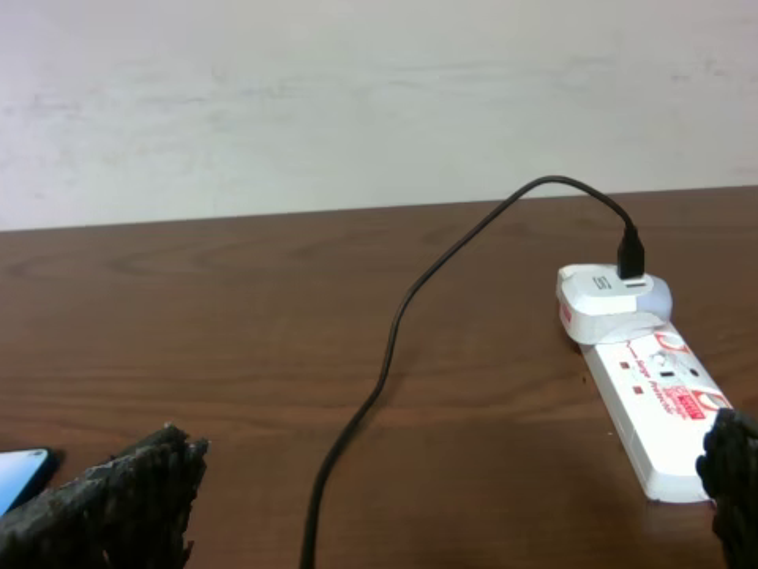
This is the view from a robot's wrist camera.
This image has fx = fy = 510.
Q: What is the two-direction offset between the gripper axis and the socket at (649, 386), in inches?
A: 5.0 inches to the right, 4.4 inches down.
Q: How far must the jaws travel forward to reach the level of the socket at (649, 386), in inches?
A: Around 7.1 inches.
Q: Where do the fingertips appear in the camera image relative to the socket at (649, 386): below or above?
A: Below.
